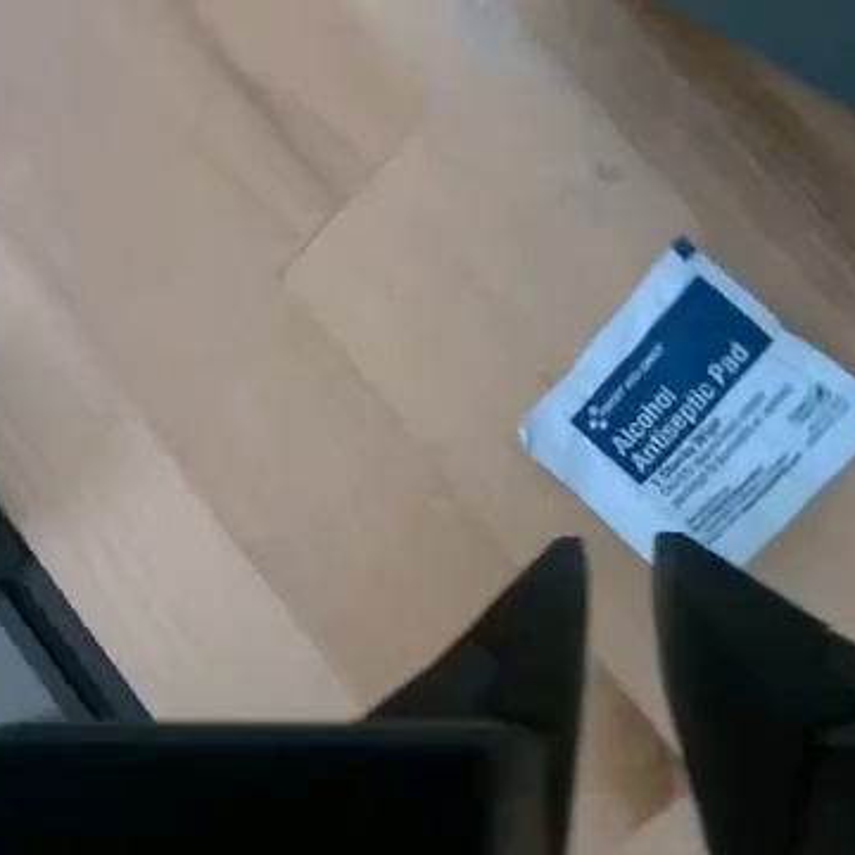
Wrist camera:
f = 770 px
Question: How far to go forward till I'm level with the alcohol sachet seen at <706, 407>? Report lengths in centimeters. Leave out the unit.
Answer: 3.2

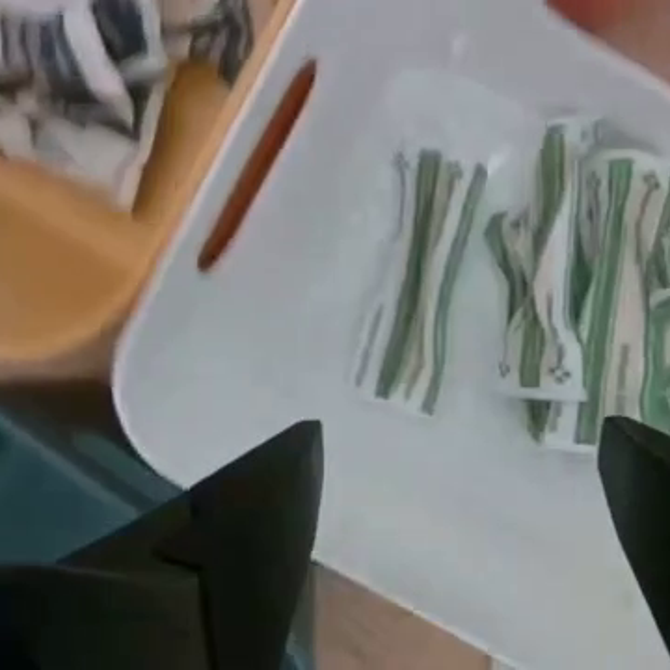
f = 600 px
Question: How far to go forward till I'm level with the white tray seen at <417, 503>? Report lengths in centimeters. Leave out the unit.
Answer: 8.3

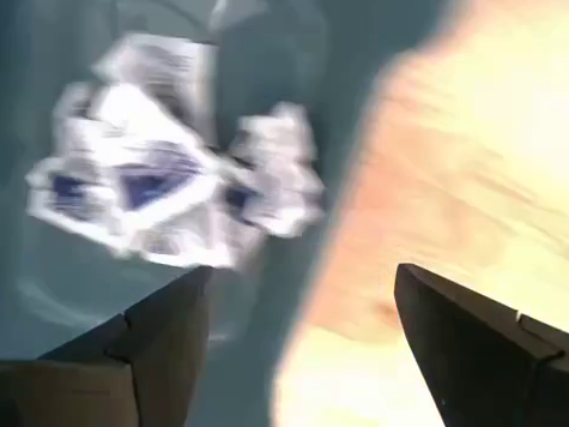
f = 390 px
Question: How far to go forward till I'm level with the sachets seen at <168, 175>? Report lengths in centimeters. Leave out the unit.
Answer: 5.4

